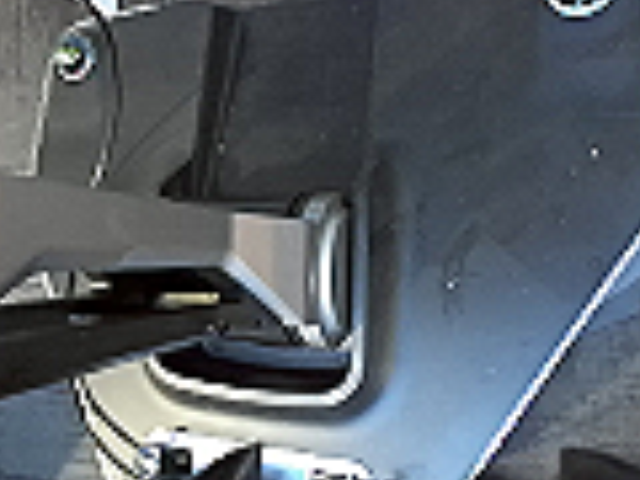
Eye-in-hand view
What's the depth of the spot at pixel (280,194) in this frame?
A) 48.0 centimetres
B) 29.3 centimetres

A

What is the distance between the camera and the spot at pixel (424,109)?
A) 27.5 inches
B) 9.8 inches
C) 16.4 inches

C

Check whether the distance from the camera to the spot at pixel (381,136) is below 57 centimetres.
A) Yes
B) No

A

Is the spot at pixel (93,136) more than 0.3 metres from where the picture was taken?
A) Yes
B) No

A

